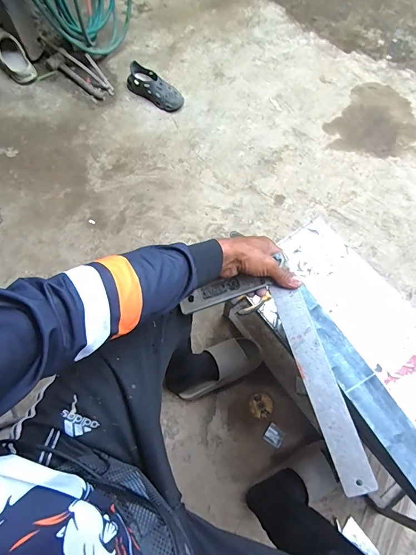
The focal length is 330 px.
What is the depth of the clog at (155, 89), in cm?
143.8
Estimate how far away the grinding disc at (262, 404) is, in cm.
96.6
